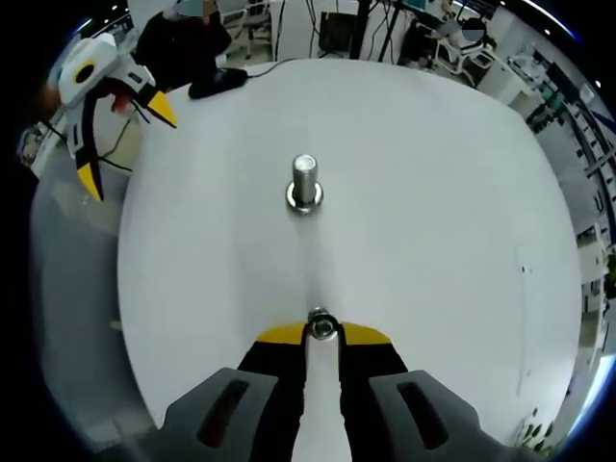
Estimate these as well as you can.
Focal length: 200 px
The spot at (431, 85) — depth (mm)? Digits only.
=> 306
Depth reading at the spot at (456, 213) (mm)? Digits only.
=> 214
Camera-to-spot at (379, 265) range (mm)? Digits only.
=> 191
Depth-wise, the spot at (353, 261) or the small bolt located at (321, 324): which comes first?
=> small bolt located at (321, 324)
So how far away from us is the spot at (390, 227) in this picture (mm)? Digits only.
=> 203
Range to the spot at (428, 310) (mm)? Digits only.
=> 179
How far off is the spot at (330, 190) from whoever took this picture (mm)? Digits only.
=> 212
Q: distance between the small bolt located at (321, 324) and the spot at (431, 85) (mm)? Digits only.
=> 499
